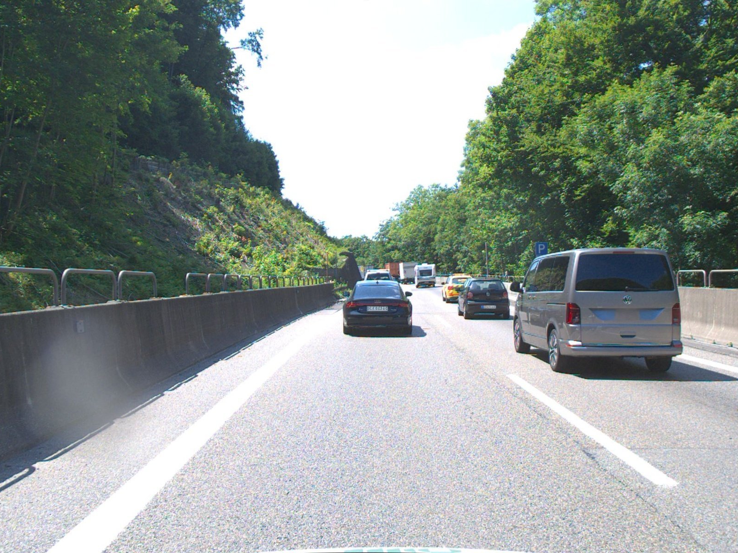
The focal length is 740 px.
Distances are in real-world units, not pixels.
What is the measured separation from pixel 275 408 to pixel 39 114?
1555 inches

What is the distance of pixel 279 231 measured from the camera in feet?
234

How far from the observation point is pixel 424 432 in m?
7.46

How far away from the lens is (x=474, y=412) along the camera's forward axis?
8.53 m

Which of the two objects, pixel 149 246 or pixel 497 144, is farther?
pixel 497 144

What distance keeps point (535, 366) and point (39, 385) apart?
27.9 ft

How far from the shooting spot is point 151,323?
10.9 metres

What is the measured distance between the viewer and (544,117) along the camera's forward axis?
44318mm

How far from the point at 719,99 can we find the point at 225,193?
52.5 m

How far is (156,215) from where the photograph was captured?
55.2 m

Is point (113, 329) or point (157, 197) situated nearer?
point (113, 329)

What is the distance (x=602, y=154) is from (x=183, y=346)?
2898cm

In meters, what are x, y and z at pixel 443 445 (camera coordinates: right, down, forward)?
(0.69, 1.49, 6.92)

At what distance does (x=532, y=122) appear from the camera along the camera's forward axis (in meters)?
46.1

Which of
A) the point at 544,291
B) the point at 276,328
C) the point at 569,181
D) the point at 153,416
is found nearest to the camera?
the point at 153,416

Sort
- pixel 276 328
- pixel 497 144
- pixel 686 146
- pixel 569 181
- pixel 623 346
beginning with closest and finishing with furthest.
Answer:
pixel 623 346, pixel 276 328, pixel 686 146, pixel 569 181, pixel 497 144

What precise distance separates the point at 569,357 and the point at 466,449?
5.30m

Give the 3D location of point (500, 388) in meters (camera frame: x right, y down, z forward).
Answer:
(1.83, 1.48, 10.37)

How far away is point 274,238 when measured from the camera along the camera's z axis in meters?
70.7

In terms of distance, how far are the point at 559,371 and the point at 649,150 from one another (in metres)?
21.2

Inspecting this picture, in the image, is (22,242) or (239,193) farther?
(239,193)

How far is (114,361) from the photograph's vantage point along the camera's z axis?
9.07 meters

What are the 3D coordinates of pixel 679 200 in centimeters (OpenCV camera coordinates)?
(1396, -325, 3357)
